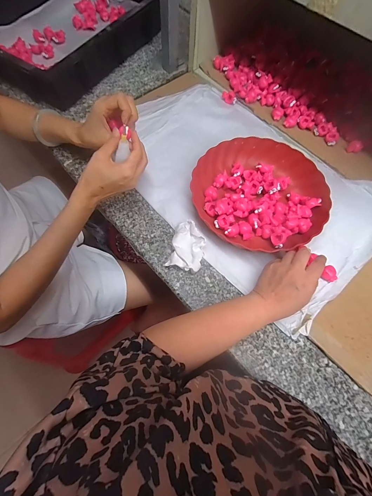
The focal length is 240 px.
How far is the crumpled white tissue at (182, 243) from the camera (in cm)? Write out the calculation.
Edges: (193, 221), (181, 268)
Physical size ≈ 8.6 cm
Size in pixels = √((193 - 181)² + (268 - 221)²) = 49 px
Depth = focal length · physical size / size in pixels = 240 · 8.6 / 49 = 42.1 cm
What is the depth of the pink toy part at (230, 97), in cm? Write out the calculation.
Edges: (221, 97), (236, 97)
Physical size ≈ 3.5 cm
Size in pixels = 236 - 221 = 15 px
Depth = focal length · physical size / size in pixels = 240 · 3.5 / 15 = 56.0 cm
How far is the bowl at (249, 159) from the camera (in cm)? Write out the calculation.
Edges: (191, 193), (330, 193)
Physical size ≈ 26.4 cm
Size in pixels = 330 - 191 = 139 px
Depth = focal length · physical size / size in pixels = 240 · 26.4 / 139 = 45.6 cm
